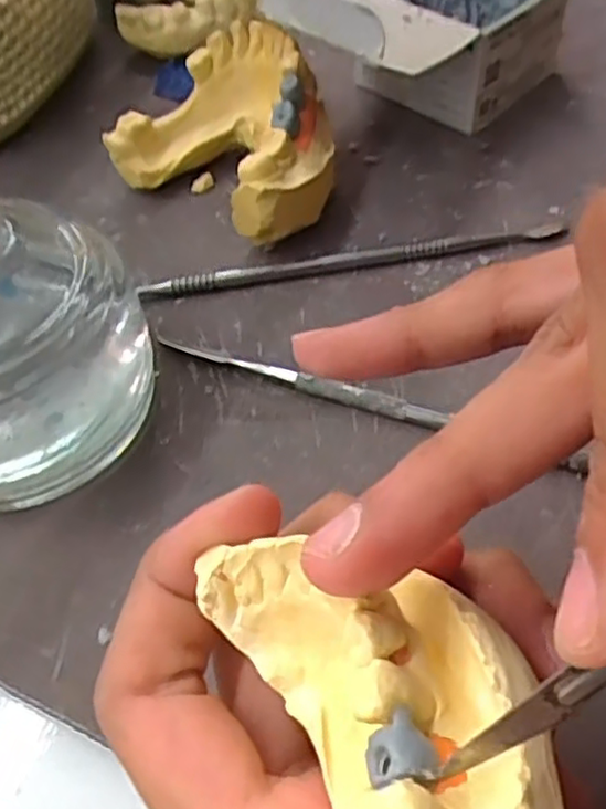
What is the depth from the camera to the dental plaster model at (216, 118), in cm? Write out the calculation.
Opposite edges: (131, 187), (294, 40)
Real size across the view: about 6.9 cm
Apparent size = sqrt((294 - 131)^2 + (187 - 40)^2) = 219 px
Focal length: about 770 px
Distance from the camera = focal length * real size / apparent size = 770 * 6.9 / 219 = 24.3 cm
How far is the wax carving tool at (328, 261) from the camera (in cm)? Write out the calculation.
Opposite edges: (138, 294), (568, 228)
Real size across the view: about 13.3 cm
Apparent size = sqrt((568 - 138)^2 + (294 - 228)^2) = 435 px
Distance from the camera = focal length * real size / apparent size = 770 * 13.3 / 435 = 23.5 cm
